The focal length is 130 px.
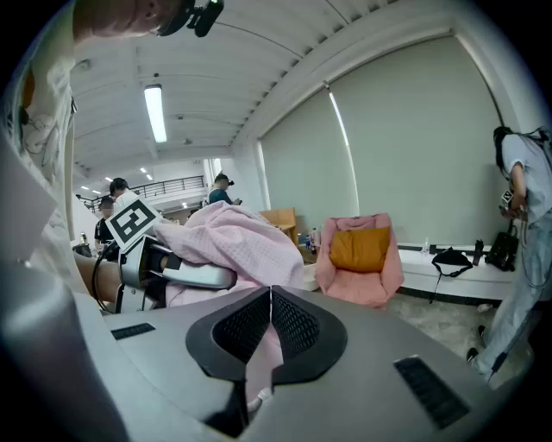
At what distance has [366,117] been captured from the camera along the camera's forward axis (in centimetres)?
104.1

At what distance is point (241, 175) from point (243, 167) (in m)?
0.20

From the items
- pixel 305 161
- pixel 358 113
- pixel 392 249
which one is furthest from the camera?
pixel 305 161

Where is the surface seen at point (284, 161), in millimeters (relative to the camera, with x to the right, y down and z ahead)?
(150, -1014, 2069)

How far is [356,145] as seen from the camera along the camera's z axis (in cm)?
123.2

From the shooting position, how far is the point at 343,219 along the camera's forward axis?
1.26 m

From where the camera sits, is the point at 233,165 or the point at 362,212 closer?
the point at 362,212

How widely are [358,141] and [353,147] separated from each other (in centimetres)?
9.2

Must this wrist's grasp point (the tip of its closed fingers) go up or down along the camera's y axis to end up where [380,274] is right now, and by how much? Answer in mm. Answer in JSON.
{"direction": "down", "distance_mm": 366}

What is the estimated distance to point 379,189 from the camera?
46.58 inches

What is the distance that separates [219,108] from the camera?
153.6 centimetres

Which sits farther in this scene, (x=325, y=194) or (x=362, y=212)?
(x=325, y=194)

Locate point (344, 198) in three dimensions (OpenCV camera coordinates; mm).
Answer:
(886, -298, 1540)

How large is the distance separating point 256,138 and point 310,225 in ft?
6.56

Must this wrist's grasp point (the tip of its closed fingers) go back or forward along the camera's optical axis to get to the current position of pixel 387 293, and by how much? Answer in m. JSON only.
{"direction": "forward", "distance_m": 0.545}

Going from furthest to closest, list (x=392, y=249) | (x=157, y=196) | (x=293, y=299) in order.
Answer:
1. (x=157, y=196)
2. (x=392, y=249)
3. (x=293, y=299)

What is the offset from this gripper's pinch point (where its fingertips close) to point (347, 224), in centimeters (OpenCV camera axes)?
(72.9, -2.7, 110.7)

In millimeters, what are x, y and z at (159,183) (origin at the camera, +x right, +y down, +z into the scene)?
(-3253, -1064, 2864)

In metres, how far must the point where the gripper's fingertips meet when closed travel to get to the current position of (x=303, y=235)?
1.89

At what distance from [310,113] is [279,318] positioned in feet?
7.23

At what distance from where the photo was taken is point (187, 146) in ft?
7.14

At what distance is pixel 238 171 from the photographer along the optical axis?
2870 mm

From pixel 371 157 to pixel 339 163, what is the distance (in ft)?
1.31

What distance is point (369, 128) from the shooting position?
106.1 cm

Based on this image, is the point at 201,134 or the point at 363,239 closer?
the point at 363,239

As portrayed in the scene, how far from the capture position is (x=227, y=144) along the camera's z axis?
2.77 m

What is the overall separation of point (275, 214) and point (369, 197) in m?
1.44
